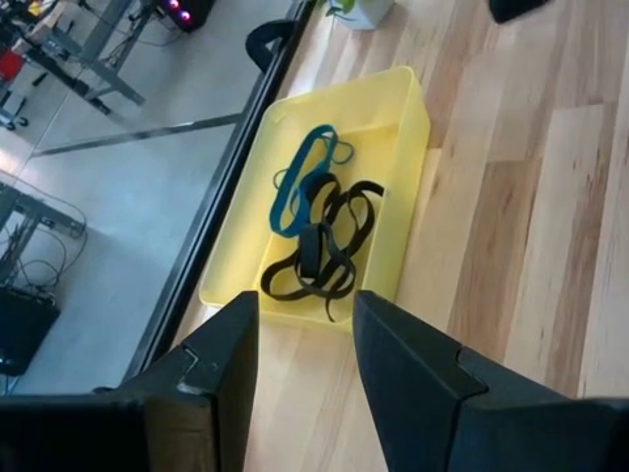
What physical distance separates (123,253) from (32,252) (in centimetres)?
105.7

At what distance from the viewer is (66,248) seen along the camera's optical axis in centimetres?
303.8

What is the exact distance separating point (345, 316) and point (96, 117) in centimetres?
445.3

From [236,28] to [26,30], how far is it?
1.60 m

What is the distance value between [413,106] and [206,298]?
27.2 cm

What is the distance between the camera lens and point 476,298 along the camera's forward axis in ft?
1.12

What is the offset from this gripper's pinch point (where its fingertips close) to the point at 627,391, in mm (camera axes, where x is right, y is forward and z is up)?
(187, 160, -73)

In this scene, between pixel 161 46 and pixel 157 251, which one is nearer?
pixel 157 251

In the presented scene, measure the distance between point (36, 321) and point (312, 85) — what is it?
9.445ft

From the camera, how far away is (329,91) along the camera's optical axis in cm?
46.8

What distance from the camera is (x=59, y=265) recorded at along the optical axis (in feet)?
9.79

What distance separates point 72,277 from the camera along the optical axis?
2.81 metres

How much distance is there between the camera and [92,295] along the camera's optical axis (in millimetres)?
2555

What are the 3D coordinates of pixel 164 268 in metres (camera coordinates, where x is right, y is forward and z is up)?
(-0.823, 2.257, -0.176)

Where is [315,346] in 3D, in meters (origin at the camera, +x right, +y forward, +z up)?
(0.000, 0.401, -0.104)

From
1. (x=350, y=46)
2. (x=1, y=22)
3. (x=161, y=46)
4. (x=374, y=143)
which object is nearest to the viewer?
(x=374, y=143)

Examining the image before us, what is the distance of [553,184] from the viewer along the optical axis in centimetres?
35.1

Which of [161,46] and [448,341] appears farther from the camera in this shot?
[161,46]

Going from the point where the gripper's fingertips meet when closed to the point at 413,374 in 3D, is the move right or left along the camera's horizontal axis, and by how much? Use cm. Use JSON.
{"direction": "right", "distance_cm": 1.7}

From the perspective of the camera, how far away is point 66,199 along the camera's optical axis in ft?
11.48

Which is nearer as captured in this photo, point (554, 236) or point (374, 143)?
point (554, 236)

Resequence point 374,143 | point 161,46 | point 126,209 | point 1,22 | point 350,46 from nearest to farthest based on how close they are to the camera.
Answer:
point 374,143, point 350,46, point 126,209, point 1,22, point 161,46

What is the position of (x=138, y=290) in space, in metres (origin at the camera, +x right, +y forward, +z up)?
(-0.995, 2.306, -0.307)

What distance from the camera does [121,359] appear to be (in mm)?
2103

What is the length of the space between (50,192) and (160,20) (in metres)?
1.99

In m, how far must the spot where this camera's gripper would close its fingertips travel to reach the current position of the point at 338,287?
0.28

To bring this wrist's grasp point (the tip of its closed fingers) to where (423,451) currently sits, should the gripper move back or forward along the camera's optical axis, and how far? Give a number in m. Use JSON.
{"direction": "back", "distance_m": 0.039}
